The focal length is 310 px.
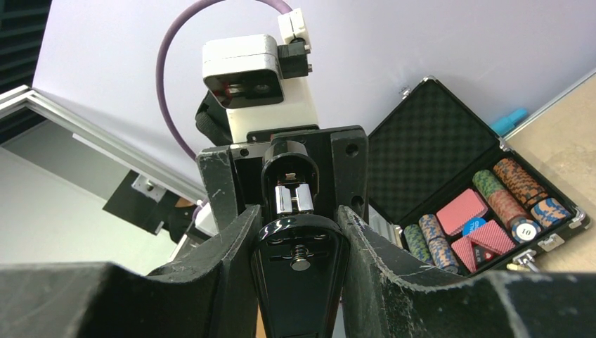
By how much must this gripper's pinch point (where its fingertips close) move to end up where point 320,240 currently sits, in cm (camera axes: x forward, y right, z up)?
(-3.9, 0.8, 0.2)

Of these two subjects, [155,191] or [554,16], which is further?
[155,191]

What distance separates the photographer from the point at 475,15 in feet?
1.895

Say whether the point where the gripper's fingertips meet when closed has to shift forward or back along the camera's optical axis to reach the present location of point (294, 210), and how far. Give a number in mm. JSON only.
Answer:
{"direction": "back", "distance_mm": 23}

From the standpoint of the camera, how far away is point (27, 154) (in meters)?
2.775

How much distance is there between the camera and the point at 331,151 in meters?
0.186

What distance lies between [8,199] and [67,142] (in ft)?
2.430

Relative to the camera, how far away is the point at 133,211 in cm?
119.7

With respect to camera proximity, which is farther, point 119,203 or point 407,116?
point 119,203

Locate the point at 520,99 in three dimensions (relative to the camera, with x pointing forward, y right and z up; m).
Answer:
(0.665, 0.478, 0.162)

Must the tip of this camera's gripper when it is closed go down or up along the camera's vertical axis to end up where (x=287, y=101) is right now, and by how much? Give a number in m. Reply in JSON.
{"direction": "up", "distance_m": 0.072}

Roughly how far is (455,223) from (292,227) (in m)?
0.602

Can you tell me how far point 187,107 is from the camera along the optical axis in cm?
72.8

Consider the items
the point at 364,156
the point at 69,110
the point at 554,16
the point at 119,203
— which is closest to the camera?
the point at 364,156

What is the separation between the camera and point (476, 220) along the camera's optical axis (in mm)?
579

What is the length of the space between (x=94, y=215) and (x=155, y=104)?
2527 millimetres

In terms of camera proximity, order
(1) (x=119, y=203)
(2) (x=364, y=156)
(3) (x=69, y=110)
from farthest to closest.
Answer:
(1) (x=119, y=203), (3) (x=69, y=110), (2) (x=364, y=156)

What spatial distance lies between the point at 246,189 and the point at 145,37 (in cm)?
60.0

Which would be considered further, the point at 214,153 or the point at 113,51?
the point at 113,51

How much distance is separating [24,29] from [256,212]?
123.44 inches

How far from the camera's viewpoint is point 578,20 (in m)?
0.569

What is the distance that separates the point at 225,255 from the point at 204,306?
0.025m

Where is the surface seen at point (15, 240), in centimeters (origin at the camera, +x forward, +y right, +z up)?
(234.2, -223.4, -52.1)

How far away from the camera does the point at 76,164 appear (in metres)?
2.906

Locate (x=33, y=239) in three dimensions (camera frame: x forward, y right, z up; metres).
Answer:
(2.392, -2.144, -0.521)

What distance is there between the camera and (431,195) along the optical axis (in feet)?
2.280

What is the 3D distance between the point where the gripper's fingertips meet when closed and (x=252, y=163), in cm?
7.0
